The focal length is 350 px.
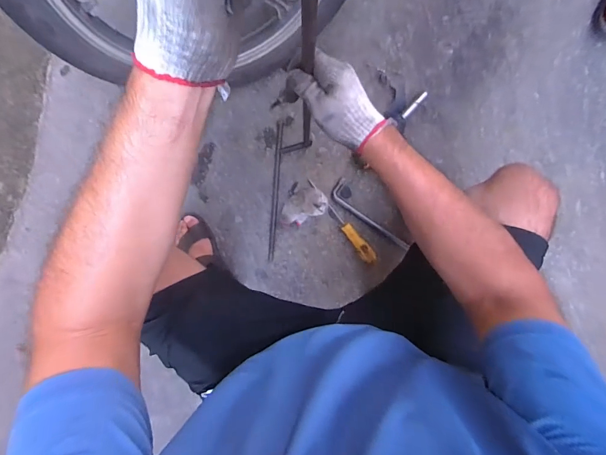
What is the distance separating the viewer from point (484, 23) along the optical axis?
783mm

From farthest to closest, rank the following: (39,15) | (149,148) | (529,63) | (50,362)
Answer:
(529,63) → (39,15) → (50,362) → (149,148)

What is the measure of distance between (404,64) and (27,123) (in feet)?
3.19

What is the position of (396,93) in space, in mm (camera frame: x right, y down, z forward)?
(215, -307, 799)

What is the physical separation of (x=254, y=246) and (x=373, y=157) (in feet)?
1.79

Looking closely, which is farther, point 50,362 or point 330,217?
point 330,217

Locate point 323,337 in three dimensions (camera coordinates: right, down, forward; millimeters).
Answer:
(26, 141, 448)

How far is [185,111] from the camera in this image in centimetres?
22.8

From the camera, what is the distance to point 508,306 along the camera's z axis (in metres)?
0.34

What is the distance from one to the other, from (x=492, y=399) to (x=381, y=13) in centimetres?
80.1

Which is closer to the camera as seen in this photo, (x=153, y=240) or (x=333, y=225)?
(x=153, y=240)

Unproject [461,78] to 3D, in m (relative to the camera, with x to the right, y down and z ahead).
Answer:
(0.360, -0.337, 0.789)

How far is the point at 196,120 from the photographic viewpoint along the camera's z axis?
0.793 ft

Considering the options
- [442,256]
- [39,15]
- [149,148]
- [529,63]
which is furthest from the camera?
[529,63]

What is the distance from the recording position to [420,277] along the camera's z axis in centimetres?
57.0

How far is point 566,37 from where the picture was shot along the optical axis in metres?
0.77

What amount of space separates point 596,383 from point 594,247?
741 mm

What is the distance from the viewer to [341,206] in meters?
0.85

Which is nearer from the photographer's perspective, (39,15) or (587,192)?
(39,15)

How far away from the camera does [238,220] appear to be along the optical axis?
0.89 metres

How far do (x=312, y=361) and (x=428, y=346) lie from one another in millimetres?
253

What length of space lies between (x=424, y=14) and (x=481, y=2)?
12.8 centimetres

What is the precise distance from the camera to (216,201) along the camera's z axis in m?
0.88
